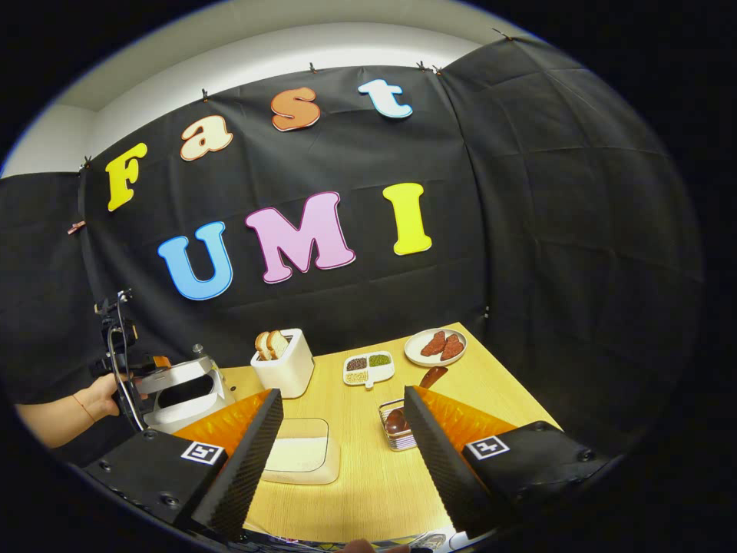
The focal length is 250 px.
depth of the wooden spoon at pixel x=431, y=379
Its depth is about 42.2 cm.
Estimate, in the real 3D scene, the distance from the white toaster at pixel x=283, y=362 to the spot at pixel x=330, y=363.
About 23.7 cm apart.
Checking: how far is the white toaster at pixel x=283, y=362 from my camera right now?
Roughly 60.6 cm from the viewpoint.
Of the spot at pixel x=487, y=309 and the spot at pixel x=236, y=107, which sits deeper in the scene?
Farther: the spot at pixel x=487, y=309
Am I right that the spot at pixel x=282, y=353 is closer to the camera than the spot at pixel x=330, y=363, or not?
yes
